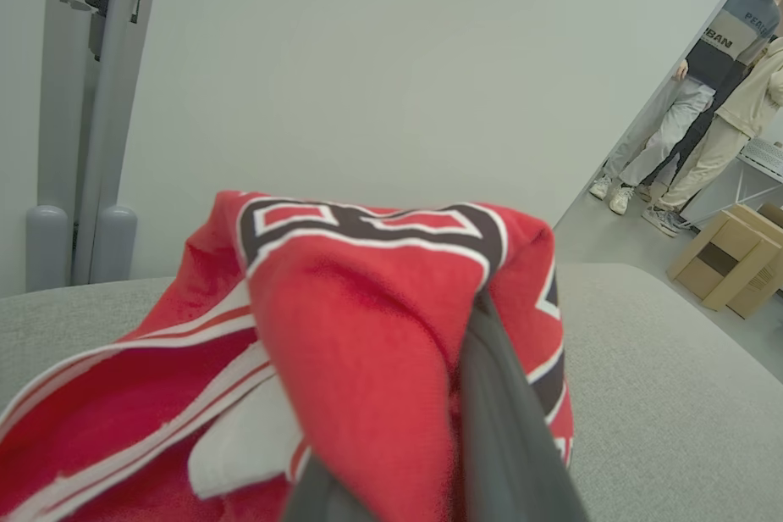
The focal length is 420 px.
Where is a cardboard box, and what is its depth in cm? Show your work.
Location: (730, 252)
Opposite edges: (693, 292), (753, 227)
Size in pixels = √((753 - 693)² + (292 - 227)²) = 88 px
Real size ≈ 45.1 cm
Depth = focal length · real size / size in pixels = 420 · 45.1 / 88 = 215.2 cm
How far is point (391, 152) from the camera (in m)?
0.670
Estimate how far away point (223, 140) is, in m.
0.526
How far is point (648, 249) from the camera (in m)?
2.708
